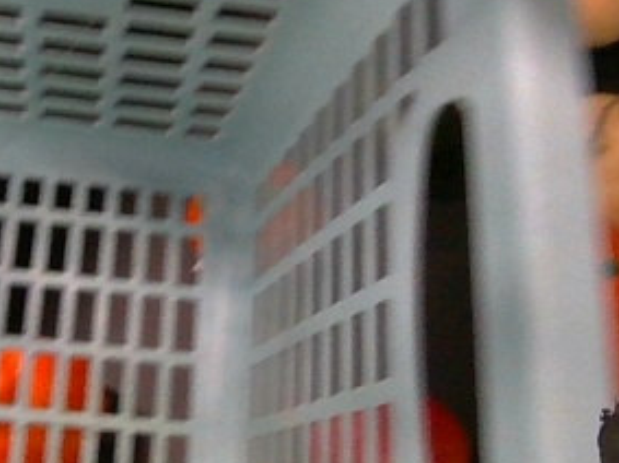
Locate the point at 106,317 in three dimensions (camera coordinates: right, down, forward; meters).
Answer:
(-0.082, 0.035, 0.343)

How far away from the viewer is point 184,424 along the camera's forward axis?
34.5 cm

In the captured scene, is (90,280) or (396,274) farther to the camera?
(90,280)

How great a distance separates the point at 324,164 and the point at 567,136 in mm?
111

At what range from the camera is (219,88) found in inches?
12.80

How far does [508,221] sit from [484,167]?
0.055ft

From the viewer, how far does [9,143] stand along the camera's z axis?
340 millimetres

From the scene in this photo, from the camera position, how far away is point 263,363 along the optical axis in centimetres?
33.6

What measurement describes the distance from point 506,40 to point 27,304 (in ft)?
0.709

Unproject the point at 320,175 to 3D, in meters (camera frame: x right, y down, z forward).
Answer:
(0.003, -0.019, 0.297)

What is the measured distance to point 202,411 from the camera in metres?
0.350

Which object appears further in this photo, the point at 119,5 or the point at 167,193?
the point at 167,193

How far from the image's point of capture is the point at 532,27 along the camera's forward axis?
0.199 metres

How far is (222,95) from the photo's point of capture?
12.98 inches

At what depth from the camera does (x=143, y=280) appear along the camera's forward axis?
1.156 feet

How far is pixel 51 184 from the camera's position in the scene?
34.2 centimetres

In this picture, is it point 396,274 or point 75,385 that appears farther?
point 75,385

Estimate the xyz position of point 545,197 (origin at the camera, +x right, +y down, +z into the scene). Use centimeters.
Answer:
(4.7, -0.7, 18.7)

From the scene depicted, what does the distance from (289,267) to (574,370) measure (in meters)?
0.156

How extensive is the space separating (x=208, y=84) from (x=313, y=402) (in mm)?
124

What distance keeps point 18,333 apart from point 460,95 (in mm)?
206
